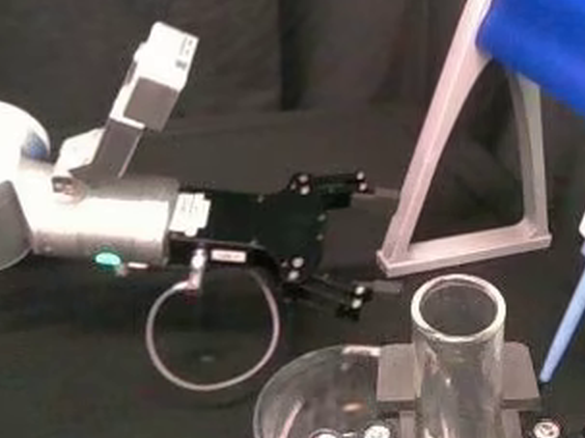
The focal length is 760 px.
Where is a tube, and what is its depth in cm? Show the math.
Pixel: (456, 307)
Endpoints: (417, 398), (501, 398)
Span in pixels = 501 - 417 = 84 px
True span ≈ 1.5 cm
Distance from the camera = focal length * true span / span in pixels = 760 * 1.5 / 84 = 13.6 cm
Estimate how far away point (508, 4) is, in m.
0.557
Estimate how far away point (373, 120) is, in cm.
94.5
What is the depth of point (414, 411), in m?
0.141
